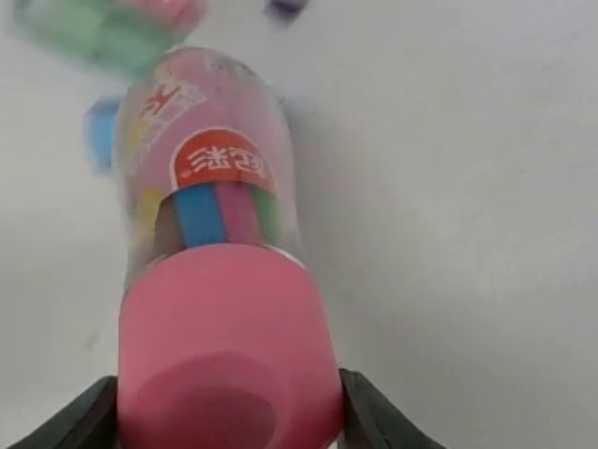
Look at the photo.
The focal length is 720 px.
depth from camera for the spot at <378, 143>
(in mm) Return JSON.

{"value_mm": 255}

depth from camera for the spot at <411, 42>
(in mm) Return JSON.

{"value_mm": 244}

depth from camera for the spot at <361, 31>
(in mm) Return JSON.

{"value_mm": 251}

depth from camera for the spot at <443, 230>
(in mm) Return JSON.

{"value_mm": 251}

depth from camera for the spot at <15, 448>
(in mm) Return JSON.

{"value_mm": 96}

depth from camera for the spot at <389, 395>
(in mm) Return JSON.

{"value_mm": 271}

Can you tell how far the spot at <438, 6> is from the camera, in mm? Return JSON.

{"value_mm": 239}

